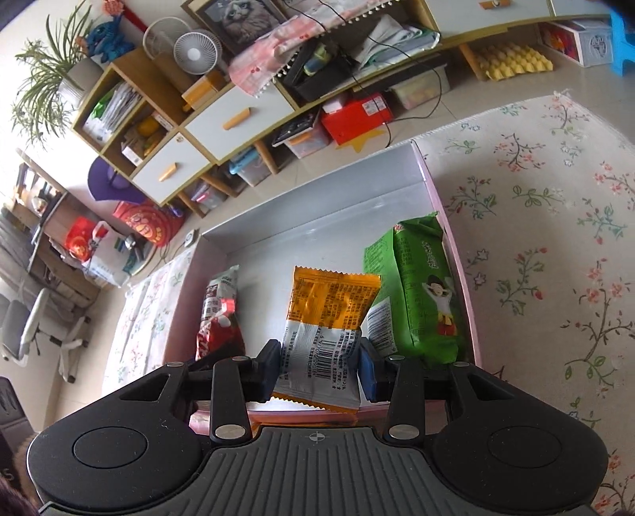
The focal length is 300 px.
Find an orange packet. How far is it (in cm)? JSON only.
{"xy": [329, 305], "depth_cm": 13.2}
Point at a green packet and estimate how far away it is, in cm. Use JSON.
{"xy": [415, 318], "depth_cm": 13.8}
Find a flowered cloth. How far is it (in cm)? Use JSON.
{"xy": [534, 180], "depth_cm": 18.5}
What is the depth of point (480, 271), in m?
0.180
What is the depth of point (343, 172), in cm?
25.1
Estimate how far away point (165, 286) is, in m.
0.415
